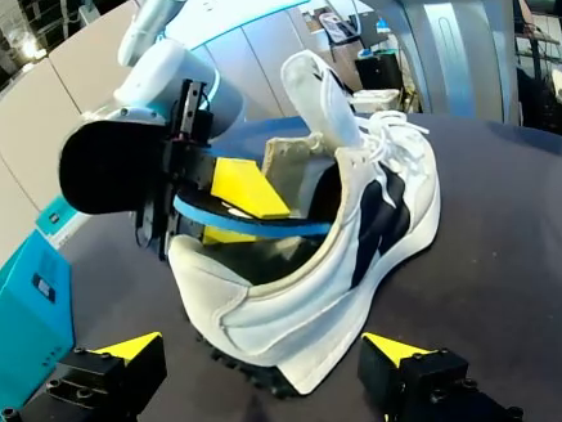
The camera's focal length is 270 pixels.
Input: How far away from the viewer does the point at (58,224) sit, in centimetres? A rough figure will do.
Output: I'd estimate 122 cm.
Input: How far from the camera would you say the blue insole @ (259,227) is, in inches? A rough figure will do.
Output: I'd say 5 in.
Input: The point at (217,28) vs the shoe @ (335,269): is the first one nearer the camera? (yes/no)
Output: no
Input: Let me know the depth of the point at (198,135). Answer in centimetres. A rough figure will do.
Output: About 18 cm.
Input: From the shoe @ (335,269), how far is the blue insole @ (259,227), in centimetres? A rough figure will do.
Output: 5 cm or so.
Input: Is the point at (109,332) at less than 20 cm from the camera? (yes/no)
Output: no
